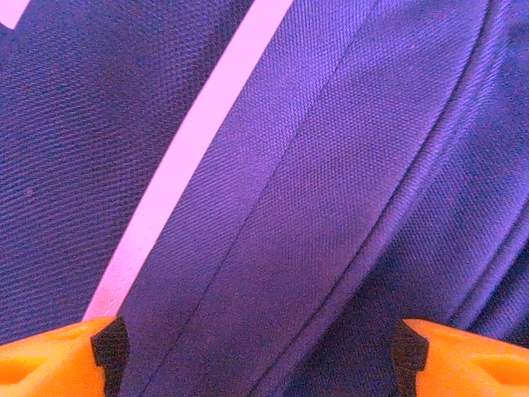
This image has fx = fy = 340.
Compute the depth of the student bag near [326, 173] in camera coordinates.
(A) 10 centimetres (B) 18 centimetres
(A) 10 centimetres
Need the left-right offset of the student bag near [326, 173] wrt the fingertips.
2 centimetres right
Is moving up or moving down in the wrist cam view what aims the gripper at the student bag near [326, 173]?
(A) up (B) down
(A) up
